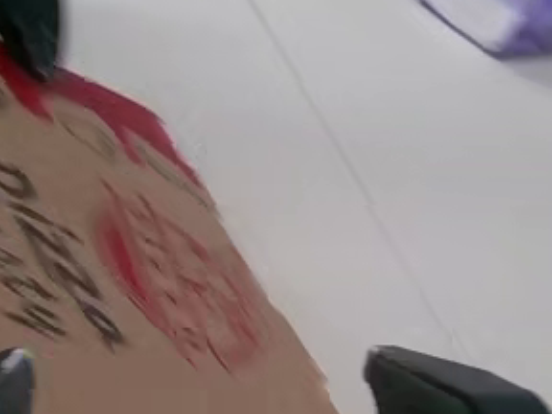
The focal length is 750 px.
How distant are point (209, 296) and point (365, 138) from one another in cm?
23.4

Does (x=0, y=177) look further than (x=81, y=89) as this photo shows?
No

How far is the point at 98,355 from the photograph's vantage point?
0.183 m

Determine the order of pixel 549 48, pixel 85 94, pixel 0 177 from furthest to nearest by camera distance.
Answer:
pixel 549 48, pixel 85 94, pixel 0 177

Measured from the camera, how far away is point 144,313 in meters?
0.216

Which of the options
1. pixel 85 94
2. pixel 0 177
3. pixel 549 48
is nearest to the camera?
pixel 0 177

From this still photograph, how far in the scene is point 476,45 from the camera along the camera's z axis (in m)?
0.637

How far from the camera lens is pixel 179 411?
0.193m

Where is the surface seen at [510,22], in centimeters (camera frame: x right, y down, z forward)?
(17.1, -13.6, 62.1)

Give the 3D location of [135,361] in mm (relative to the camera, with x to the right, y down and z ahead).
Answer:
(-37, 41, 194)

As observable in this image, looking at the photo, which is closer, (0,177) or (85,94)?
(0,177)

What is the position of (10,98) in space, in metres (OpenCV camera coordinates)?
(-0.088, -0.036, 0.246)

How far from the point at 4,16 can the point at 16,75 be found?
21 mm

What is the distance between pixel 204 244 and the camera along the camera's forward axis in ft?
0.918

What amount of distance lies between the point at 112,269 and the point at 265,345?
0.065 metres

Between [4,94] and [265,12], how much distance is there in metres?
0.331

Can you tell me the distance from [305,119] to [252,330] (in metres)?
0.221

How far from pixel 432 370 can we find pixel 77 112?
0.216 meters

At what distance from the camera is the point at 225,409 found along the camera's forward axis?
0.210 meters

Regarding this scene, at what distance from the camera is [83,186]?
0.242 meters

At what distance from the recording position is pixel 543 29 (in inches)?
24.79

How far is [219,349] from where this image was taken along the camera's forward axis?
23.3cm

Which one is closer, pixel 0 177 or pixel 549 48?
pixel 0 177
